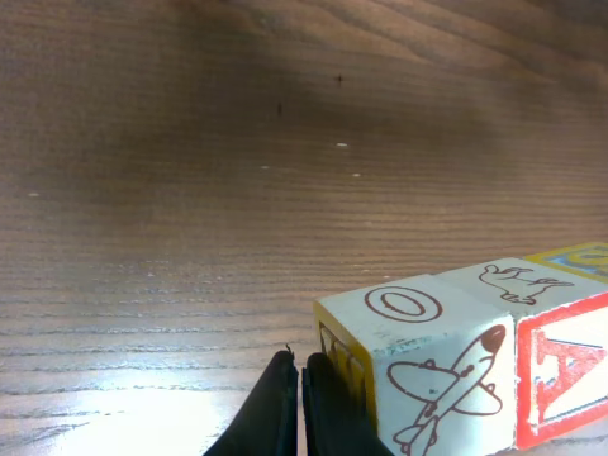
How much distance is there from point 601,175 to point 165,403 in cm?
31.7

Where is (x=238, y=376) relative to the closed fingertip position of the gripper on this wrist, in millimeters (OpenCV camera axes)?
(-30, 38, 104)

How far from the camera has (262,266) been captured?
20.4 centimetres

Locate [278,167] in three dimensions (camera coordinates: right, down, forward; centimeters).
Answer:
(-1.3, -3.0, 20.7)

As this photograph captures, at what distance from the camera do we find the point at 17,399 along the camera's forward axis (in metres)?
0.167

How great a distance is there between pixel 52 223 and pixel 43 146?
3.3 cm

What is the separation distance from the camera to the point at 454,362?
7.8 centimetres

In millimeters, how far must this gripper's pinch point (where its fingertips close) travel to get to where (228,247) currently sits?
112

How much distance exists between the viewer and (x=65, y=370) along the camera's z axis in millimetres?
173

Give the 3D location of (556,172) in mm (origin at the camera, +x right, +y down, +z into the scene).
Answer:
(170, -37, 276)

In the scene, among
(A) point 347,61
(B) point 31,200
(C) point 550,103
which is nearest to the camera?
(B) point 31,200

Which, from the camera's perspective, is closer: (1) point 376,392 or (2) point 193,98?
(1) point 376,392

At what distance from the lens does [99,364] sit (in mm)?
178

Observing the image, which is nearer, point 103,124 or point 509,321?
point 509,321

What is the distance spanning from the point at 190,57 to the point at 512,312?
0.574 feet

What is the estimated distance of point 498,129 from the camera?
258 mm

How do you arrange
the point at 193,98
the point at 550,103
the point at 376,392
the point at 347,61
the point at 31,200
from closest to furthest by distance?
the point at 376,392 → the point at 31,200 → the point at 193,98 → the point at 347,61 → the point at 550,103

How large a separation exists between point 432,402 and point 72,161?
0.169 m

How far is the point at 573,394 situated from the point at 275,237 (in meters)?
0.142

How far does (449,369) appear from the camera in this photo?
0.078m

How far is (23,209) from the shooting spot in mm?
169

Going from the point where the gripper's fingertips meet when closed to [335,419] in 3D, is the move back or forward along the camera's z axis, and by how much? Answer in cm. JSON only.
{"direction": "back", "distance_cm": 3.3}

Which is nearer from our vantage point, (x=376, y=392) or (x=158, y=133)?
(x=376, y=392)

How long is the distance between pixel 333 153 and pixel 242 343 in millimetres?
107

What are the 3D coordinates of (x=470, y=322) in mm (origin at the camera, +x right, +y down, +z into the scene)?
(33, 19, 81)

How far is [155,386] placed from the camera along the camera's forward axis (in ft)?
0.609

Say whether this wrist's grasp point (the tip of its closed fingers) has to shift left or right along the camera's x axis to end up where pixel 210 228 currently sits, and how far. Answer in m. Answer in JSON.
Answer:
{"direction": "left", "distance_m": 0.043}
